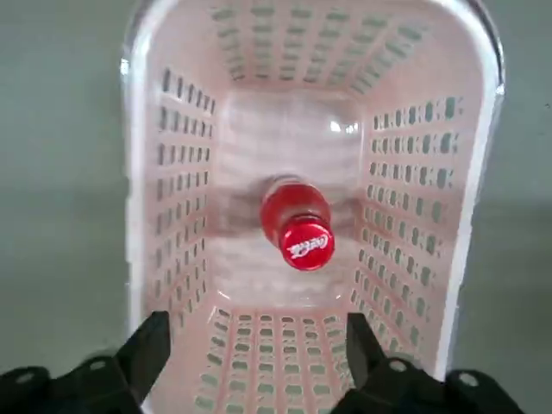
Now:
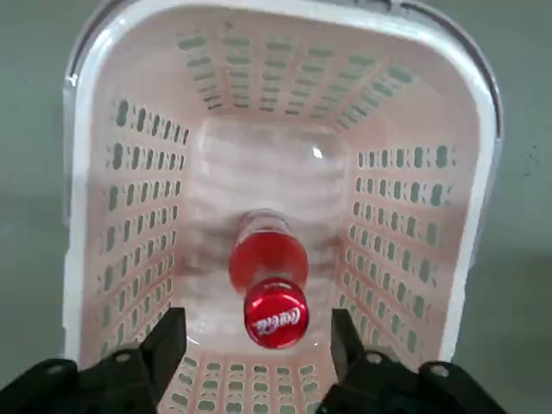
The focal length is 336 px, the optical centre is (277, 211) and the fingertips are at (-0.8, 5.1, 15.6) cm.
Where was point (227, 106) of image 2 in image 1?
[250, 77]
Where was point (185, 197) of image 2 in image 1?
[213, 164]
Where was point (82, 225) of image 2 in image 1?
[140, 174]
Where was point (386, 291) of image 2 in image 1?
[402, 238]
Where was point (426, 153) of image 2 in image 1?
[436, 106]
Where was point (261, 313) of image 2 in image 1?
[294, 240]
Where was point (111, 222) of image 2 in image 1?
[160, 175]
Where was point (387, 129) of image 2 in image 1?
[400, 89]
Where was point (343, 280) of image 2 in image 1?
[362, 237]
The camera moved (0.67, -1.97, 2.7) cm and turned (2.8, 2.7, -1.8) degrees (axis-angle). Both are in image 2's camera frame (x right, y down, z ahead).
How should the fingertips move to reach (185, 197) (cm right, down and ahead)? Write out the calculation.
In image 1: (213, 164)
Lens distortion: small
Without the rotation = (213, 164) rotated by (-2.8, -2.7, 1.8) degrees = (198, 178)
Shift in y = 178 - 197 = -19 px
Pixels from centre = 178 - 211 = -33 px
Depth = (focal length × move down - pixels from centre × move ahead) / shift = (336 × (-1.97) - (-33) × 2.7) / (-19) = (-661.92 - (-89.1)) / (-19) = -572.82 / (-19) = 30.1 cm
Right of the camera = (x - centre x) × depth / focal length = (185 - 277) × 30.1 / 336 = -8.2 cm
Down from the camera = (y - centre y) × depth / focal length = (197 - 211) × 30.1 / 336 = -1.3 cm
From the fingertips = (right, down, depth) - fingertips = (-8.2, -1.3, 30.1) - (-0.8, 5.1, 15.6) = (-7.4, -6.4, 14.5) cm
Would the fingertips close on that exact spot? no
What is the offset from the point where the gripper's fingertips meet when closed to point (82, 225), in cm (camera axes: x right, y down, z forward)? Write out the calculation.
In image 1: (140, 174)
Lens distortion: small
Without the rotation = (140, 174) rotated by (-2.8, -2.7, 1.8) degrees = (123, 185)
Shift in x = 123 - 82 = 41 px
Pixels from centre = 123 - 277 = -154 px
Depth = (focal length × move right - pixels from centre × move ahead) / shift = (336 × 0.67 - (-154) × 2.7) / 41 = (225.12 - (-415.8)) / 41 = 640.92 / 41 = 15.6 cm
Right of the camera ≈ -9.2 cm
Down from the camera ≈ 0.6 cm
From the fingertips = (right, down, depth) - fingertips = (-9.2, 0.6, 15.6) - (-0.8, 5.1, 15.6) = (-8.4, -4.5, 0.0) cm
Would the fingertips close on that exact spot? no
